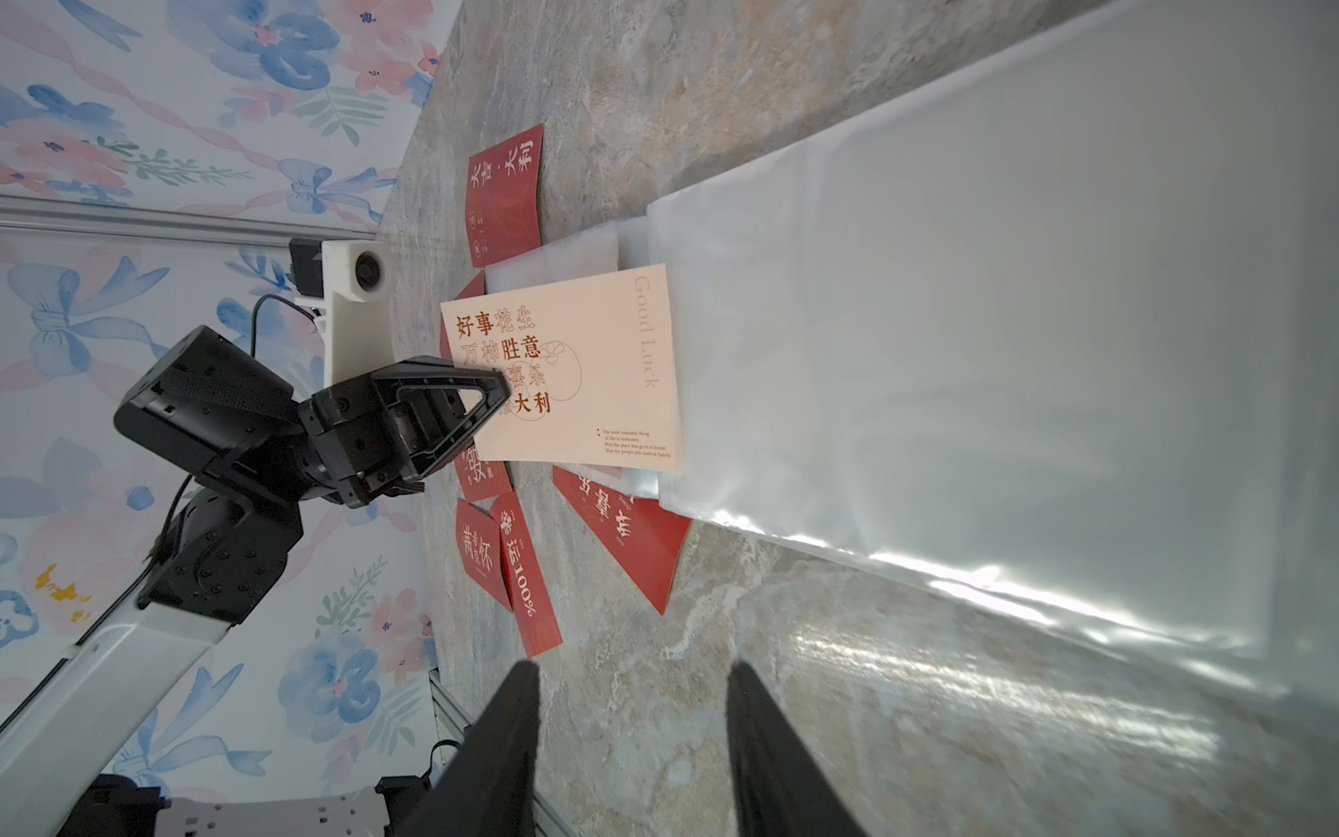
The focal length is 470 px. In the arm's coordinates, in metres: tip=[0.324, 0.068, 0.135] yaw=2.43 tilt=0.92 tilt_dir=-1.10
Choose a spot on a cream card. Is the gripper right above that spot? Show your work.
Cream card: at (579, 344)
Spot straight below the gripper: (887, 541)
Offset right in the image ≈ -0.149 m
Offset up in the image ≈ 0.062 m
Image right, in the arm's axes = (cos(yaw), sin(yaw)) = (cos(2.43), sin(2.43)) = (-0.757, 0.653)
Image up, in the arm's axes = (-sin(yaw), cos(yaw)) = (-0.653, -0.757)
Move = offset right × image right + offset up × image up = -0.149 × (-0.757, 0.653) + 0.062 × (-0.653, -0.757) = (0.072, -0.144) m
New position = tip + move = (0.324, 0.068) + (0.072, -0.144) = (0.396, -0.076) m
Distance to move = √(0.072² + (-0.144)²) = 0.161 m
Lined up (within 0.02 m)? 0.161 ≥ 0.02, so no
